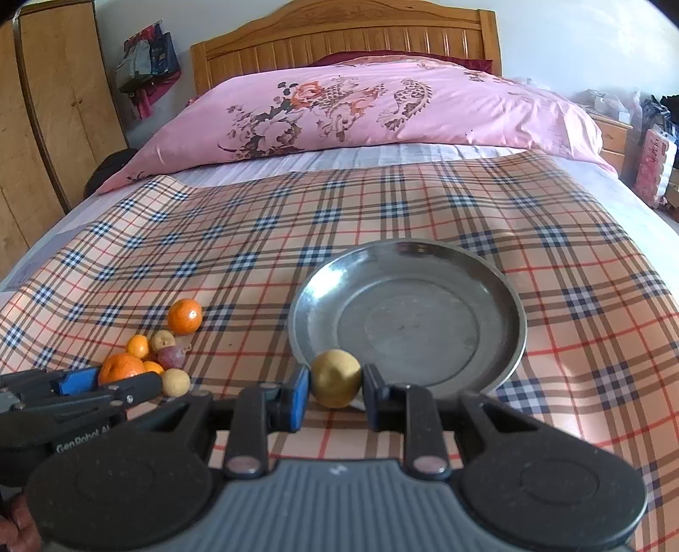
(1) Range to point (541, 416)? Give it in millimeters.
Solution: 186 mm
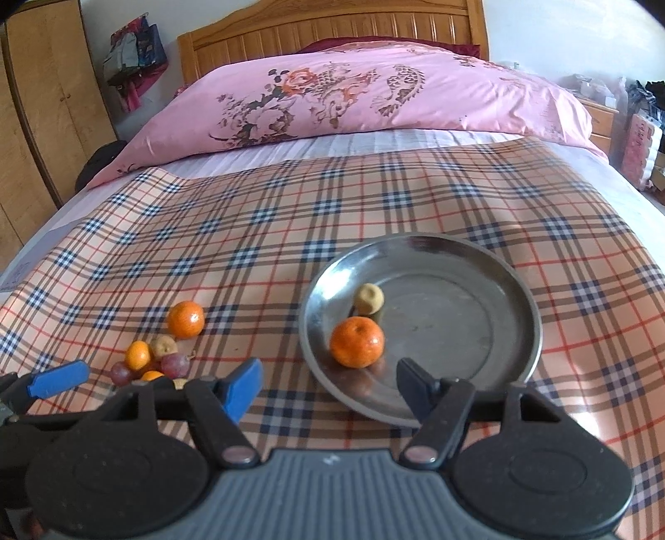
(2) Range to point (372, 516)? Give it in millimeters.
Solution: 41 mm
